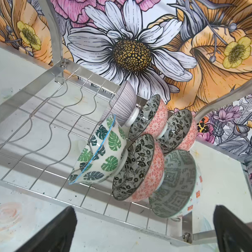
Input: Is the green leaf bowl located at (100, 152) positioned less than 0.22 m from the arm's fingertips?
A: Yes B: No
Output: A
